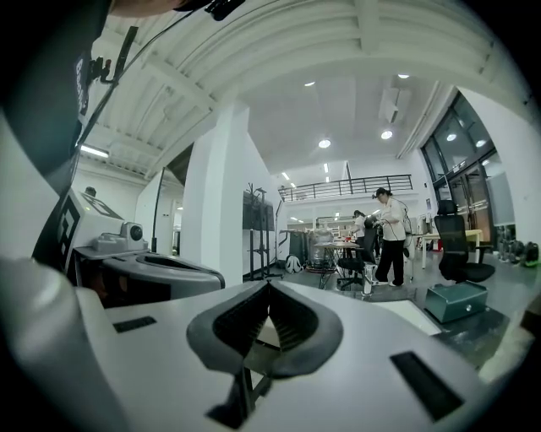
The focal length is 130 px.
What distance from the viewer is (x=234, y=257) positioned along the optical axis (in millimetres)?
925

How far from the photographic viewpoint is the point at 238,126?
1.038 m

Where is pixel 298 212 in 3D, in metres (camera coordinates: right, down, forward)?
(1.593, -0.224, 7.117)

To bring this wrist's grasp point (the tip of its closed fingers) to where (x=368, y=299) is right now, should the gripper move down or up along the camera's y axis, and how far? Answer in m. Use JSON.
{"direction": "down", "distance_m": 0.371}

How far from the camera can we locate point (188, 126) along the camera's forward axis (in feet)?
4.737

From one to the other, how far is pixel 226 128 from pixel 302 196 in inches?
238.08

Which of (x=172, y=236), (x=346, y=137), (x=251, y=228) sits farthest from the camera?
(x=346, y=137)

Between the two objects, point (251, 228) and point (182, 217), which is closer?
point (182, 217)

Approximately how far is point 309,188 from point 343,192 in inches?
72.53

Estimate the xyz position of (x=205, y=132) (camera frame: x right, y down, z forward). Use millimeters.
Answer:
(-958, -1234, 1565)

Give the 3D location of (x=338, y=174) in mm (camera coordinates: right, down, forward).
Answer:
(4760, -2954, 8097)

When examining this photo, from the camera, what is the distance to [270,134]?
5.250 meters

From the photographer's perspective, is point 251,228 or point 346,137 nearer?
point 251,228

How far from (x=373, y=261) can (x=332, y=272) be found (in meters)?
1.213

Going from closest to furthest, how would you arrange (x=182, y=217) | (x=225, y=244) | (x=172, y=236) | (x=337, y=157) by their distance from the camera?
(x=225, y=244) < (x=182, y=217) < (x=172, y=236) < (x=337, y=157)

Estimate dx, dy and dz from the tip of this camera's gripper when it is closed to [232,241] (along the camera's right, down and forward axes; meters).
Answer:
(-0.276, 0.139, 0.814)

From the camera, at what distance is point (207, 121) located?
4.485ft

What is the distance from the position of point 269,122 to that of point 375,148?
18.554ft

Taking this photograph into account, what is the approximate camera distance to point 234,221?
3.124 ft

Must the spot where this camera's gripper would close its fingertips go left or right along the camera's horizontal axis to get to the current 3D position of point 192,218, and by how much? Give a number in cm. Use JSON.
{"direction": "left", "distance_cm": 95.9}

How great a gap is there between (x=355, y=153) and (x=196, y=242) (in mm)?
8130

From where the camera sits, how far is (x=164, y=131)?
1575 mm

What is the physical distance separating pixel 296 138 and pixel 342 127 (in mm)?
2227

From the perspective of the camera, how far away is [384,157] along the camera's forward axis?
17.715 ft

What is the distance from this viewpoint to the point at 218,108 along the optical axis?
1.218 metres

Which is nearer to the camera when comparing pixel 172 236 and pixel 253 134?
pixel 172 236

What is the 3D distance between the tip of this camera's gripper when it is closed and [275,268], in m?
3.396
